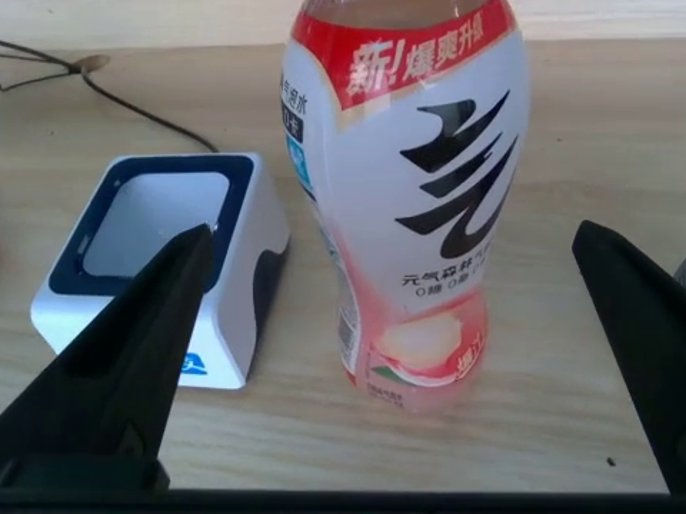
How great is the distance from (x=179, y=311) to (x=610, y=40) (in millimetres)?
470

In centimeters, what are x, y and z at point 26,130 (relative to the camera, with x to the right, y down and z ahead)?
(-30.3, -12.1, 45.6)

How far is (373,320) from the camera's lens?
158 millimetres

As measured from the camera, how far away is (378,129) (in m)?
0.099

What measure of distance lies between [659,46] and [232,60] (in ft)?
1.349

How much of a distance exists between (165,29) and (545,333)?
0.532 metres

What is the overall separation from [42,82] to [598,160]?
57.2 centimetres

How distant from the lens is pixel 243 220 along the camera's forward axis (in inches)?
8.76

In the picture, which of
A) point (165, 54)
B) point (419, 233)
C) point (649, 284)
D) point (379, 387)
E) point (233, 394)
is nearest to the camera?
point (649, 284)

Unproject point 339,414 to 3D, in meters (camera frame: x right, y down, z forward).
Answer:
(-0.002, 0.073, 0.216)

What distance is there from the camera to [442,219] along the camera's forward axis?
116 millimetres

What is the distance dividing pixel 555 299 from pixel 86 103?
474mm

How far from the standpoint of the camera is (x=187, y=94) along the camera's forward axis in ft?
1.514

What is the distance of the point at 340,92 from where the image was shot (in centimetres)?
9.8

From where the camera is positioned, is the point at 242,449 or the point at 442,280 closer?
the point at 442,280

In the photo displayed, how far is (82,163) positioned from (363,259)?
35.9 cm

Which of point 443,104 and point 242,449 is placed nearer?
point 443,104

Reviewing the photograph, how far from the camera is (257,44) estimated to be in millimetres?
517

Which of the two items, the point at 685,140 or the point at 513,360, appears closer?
the point at 513,360

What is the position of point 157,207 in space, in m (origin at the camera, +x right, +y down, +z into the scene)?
(-0.094, -0.025, 0.239)

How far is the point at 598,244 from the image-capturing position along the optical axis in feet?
0.349

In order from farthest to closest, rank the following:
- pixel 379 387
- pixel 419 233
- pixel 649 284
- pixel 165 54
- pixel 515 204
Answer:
pixel 165 54, pixel 515 204, pixel 379 387, pixel 419 233, pixel 649 284

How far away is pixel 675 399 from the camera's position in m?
0.081
